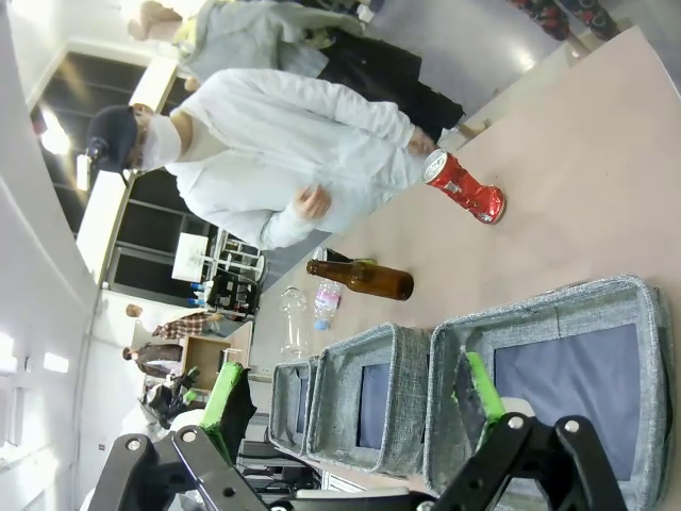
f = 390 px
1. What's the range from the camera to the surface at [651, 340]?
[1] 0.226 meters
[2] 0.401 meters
[1] 0.226 meters
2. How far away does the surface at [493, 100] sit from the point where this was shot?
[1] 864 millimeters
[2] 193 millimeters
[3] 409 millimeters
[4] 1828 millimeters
[4] 1828 millimeters
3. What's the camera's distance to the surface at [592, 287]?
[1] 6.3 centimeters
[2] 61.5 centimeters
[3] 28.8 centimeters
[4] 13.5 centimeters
[3] 28.8 centimeters
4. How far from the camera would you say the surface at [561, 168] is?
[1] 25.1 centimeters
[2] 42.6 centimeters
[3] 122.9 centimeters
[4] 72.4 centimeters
[2] 42.6 centimeters
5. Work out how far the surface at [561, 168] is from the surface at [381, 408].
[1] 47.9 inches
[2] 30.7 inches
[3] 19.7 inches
[3] 19.7 inches
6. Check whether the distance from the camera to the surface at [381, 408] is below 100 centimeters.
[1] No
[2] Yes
[2] Yes
